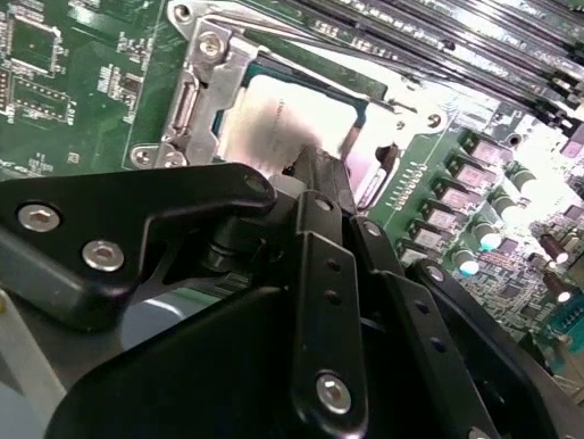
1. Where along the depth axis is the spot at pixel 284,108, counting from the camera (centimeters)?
15.2 centimeters
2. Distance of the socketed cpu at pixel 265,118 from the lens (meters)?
0.154 meters
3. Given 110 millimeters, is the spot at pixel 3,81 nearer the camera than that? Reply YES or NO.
NO
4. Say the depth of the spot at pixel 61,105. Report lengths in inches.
6.4 inches
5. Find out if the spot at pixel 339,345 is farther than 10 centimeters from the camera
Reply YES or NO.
NO
